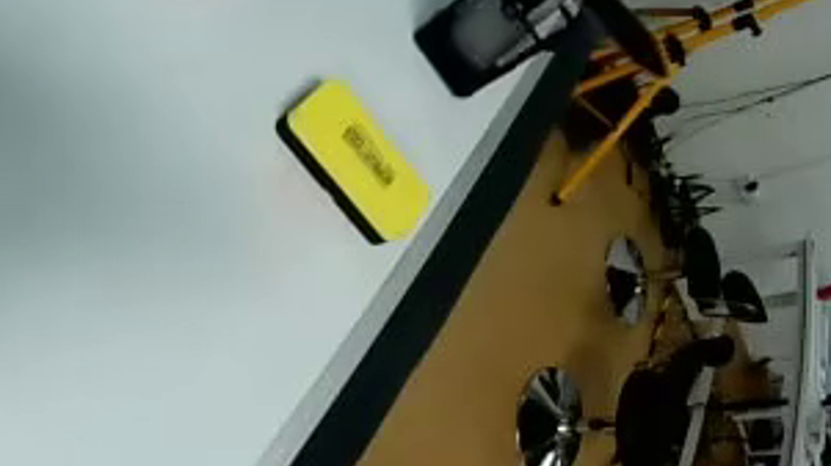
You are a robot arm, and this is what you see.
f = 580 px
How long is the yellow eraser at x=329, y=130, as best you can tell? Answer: 4.3 inches
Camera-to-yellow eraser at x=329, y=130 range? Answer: 14.2 inches
